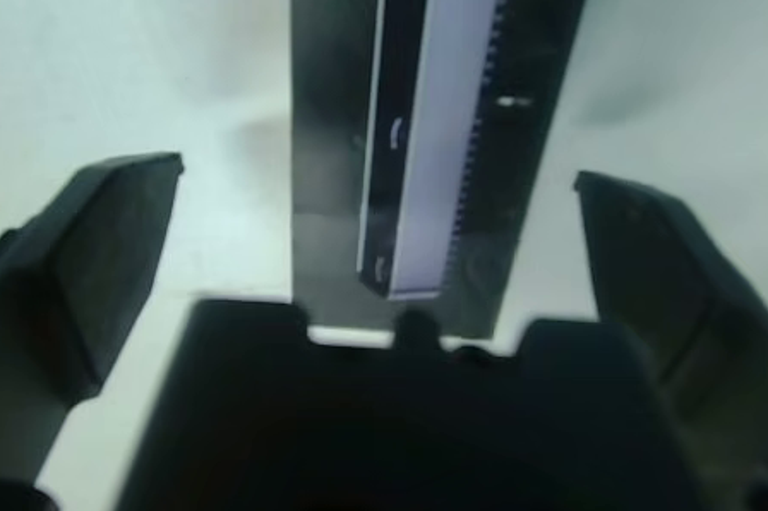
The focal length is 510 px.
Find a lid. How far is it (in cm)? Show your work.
Pixel: (450, 78)
Edge pixels: (373, 84), (480, 99)
Span in pixels = √((480 − 373)² + (99 − 84)²) = 108 px
Physical span ≈ 2.2 cm
Depth = focal length × physical span ÷ span in pixels = 510 × 2.2 ÷ 108 = 10.4 cm
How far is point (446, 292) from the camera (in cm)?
12.8
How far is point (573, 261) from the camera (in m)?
0.150
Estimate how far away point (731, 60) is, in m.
0.121
